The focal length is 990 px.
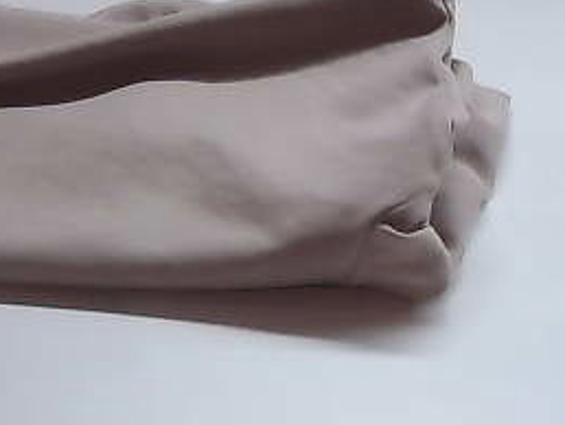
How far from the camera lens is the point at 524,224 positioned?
397 millimetres

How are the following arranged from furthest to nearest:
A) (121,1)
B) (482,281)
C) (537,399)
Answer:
(121,1)
(482,281)
(537,399)

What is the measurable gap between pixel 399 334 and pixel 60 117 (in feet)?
0.576

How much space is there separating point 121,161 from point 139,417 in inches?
4.70

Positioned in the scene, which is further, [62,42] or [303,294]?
[62,42]

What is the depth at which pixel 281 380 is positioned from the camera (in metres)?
0.318

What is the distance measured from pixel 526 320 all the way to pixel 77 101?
212mm

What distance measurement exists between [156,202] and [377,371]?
10.5 centimetres

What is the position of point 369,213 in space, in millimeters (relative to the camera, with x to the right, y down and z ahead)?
(28, 0, 330)

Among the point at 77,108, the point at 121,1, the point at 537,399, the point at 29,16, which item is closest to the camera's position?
the point at 537,399

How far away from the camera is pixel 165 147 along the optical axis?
1.287 ft

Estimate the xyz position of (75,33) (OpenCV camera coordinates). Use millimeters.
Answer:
(-95, -83, 488)

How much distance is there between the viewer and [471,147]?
40.4 centimetres

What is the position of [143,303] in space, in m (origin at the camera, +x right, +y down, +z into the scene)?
(-0.047, 0.032, 0.353)

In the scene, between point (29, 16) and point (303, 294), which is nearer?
point (303, 294)

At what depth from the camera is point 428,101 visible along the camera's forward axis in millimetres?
396

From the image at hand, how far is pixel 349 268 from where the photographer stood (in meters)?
0.339

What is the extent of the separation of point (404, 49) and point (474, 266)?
11.2 centimetres

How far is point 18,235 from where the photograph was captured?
1.187ft

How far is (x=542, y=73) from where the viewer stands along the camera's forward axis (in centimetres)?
52.1

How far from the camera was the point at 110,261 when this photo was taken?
349 millimetres

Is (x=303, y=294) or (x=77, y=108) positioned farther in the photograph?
(x=77, y=108)
